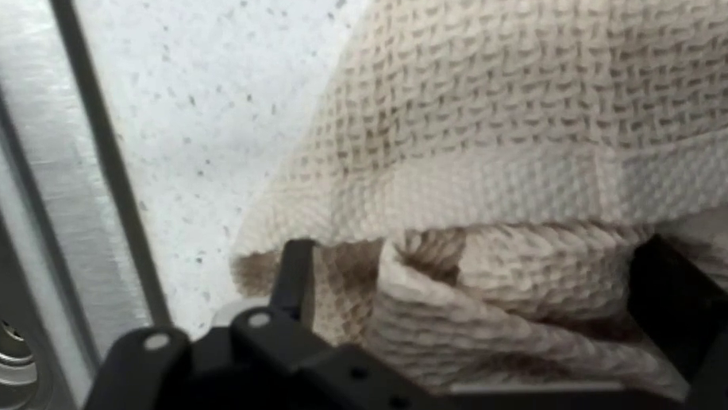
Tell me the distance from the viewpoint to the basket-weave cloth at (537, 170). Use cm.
Depth: 13.0 centimetres.
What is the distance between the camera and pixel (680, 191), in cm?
Depth: 13.1 centimetres.
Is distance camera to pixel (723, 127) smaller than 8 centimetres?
no
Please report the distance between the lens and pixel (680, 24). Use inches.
5.0 inches from the camera.
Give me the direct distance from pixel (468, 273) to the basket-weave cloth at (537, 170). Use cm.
About 2.8 centimetres.
